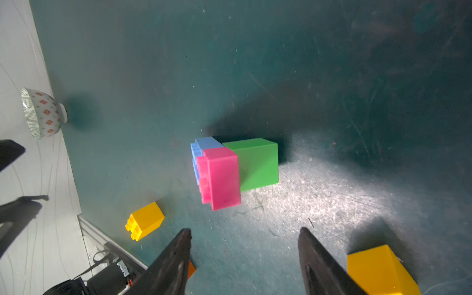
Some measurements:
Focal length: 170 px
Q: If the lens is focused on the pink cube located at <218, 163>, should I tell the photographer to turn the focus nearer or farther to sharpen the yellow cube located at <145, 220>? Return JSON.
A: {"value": "farther"}
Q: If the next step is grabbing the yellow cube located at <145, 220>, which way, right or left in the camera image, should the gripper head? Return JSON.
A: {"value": "left"}
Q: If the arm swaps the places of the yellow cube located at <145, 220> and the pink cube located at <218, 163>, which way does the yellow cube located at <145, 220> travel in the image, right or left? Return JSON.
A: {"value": "right"}
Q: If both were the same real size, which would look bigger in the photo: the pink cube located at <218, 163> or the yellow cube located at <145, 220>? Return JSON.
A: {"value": "the pink cube"}
